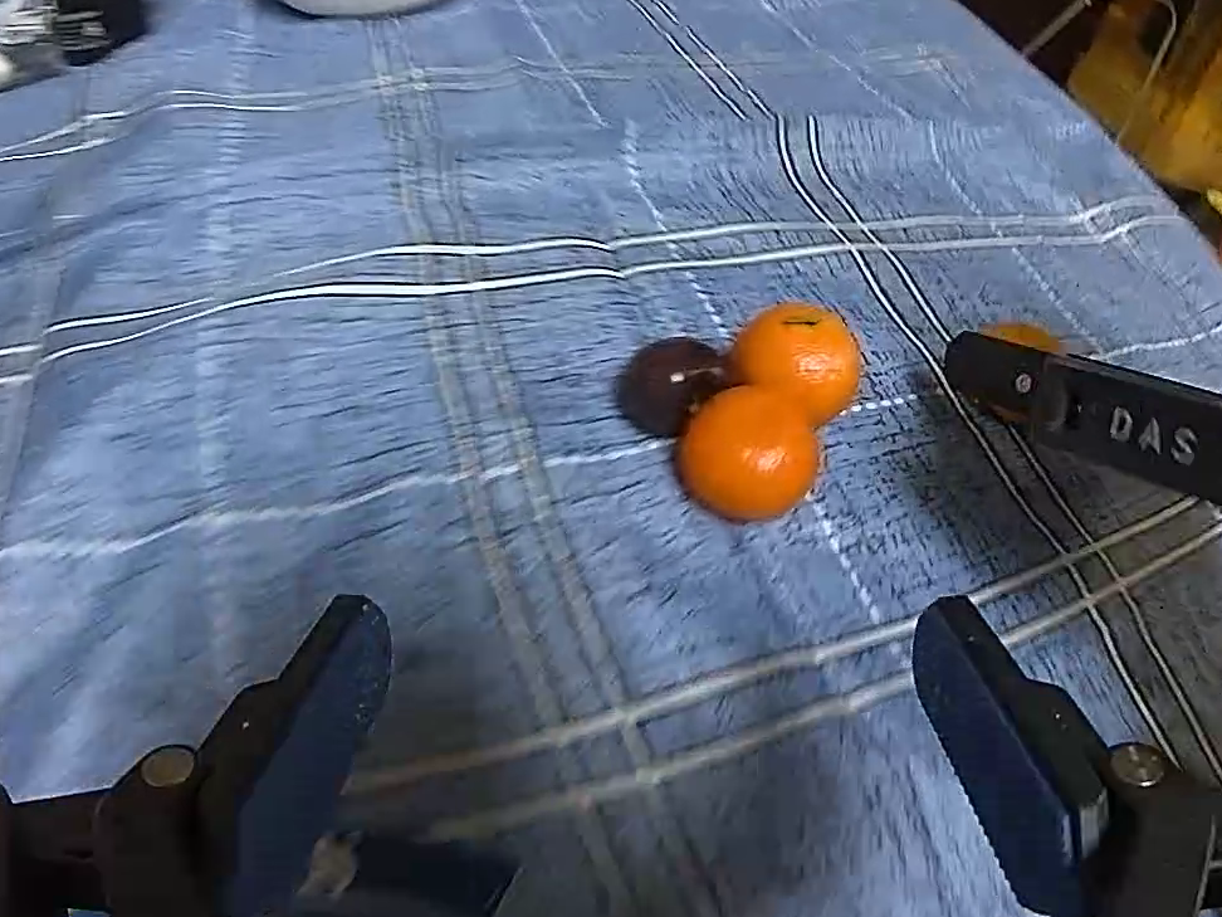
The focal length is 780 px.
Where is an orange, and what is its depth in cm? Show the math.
Pixel: (751, 458)
Edges: (701, 503), (798, 406)
Size in pixels = sqrt((798 - 701)^2 + (503 - 406)^2) = 137 px
Real size: about 3.4 cm
Distance = focal length * real size / size in pixels = 780 * 3.4 / 137 = 19.4 cm
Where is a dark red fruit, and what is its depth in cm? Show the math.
Pixel: (673, 372)
Edges: (631, 420), (706, 345)
Size in pixels = sqrt((706 - 631)^2 + (420 - 345)^2) = 106 px
Real size: about 2.9 cm
Distance = focal length * real size / size in pixels = 780 * 2.9 / 106 = 21.3 cm
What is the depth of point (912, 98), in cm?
38.0
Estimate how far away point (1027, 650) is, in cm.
18.4
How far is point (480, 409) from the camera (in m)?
0.207
